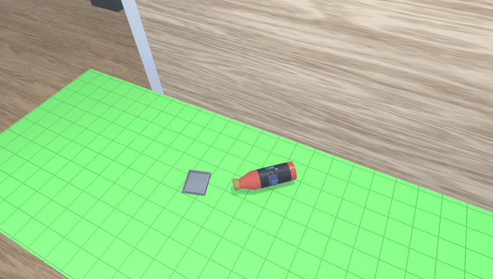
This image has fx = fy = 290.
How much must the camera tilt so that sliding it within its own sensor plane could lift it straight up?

50 deg

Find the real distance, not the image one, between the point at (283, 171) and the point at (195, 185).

9.5 in

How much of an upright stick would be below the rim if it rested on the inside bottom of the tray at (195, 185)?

0.3 in

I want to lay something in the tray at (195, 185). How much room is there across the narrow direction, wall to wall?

2.2 in

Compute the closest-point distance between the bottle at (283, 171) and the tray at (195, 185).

2.7 in

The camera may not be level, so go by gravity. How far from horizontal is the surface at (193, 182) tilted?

0 deg

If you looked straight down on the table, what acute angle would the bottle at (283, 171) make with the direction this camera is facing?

76 deg

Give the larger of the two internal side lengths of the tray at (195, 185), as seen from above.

2.5 in

